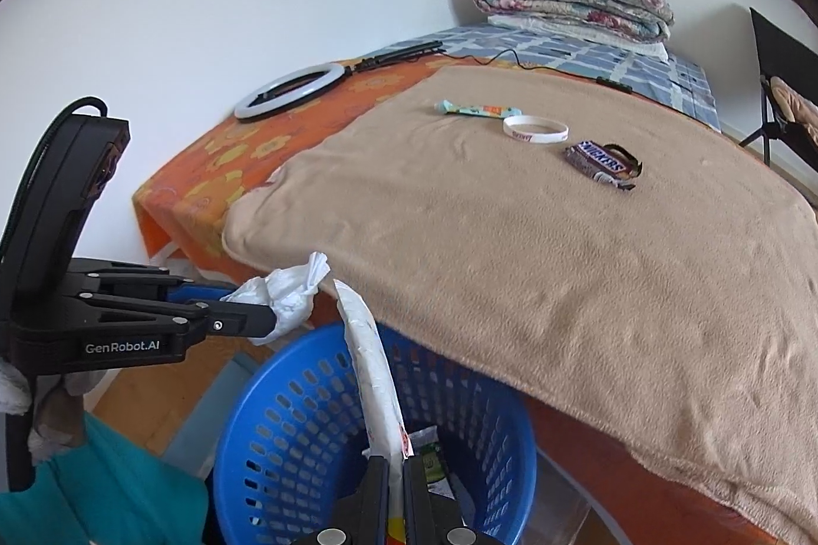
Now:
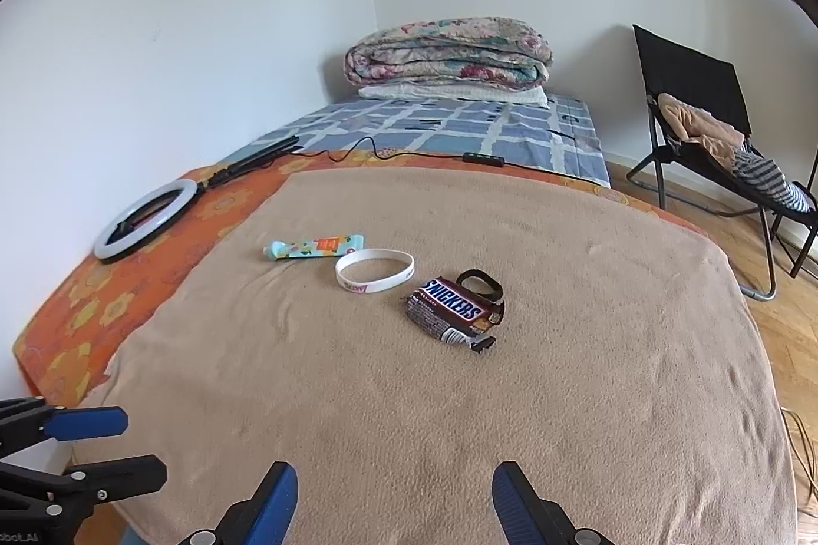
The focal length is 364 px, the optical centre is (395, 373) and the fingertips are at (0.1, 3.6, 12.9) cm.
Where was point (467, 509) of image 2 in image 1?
[621, 280]
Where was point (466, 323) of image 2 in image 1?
[612, 172]
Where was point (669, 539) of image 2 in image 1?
[767, 362]
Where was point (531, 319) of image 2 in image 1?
[659, 185]
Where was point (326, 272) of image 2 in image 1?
[493, 126]
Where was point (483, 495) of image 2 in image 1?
[632, 274]
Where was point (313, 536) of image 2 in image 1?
[495, 278]
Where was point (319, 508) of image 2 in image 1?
[501, 260]
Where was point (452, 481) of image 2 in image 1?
[609, 259]
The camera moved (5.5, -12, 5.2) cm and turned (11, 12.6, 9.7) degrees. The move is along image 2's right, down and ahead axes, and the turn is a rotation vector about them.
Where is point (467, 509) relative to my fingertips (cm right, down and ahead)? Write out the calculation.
Same point in image 1: (621, 280)
Lens distortion: too large to triangulate
Depth by eye ≈ 19.6 cm
Right of the camera ≈ 4.2 cm
Down from the camera ≈ 7.8 cm
From the fingertips = (right, down, depth) - fingertips = (4.2, 7.8, 19.6) - (0.1, 3.6, 12.9) = (4.1, 4.2, 6.7) cm
Would closing now pinch that exact spot? no
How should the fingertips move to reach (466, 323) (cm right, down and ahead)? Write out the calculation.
Same point in image 1: (612, 172)
Lens distortion: too large to triangulate
Depth by eye ≈ 27.1 cm
Right of the camera ≈ 5.5 cm
Down from the camera ≈ -3.8 cm
From the fingertips = (right, down, depth) - fingertips = (5.5, -3.8, 27.1) - (0.1, 3.6, 12.9) = (5.4, -7.4, 14.2) cm
Would closing now pinch that exact spot? no
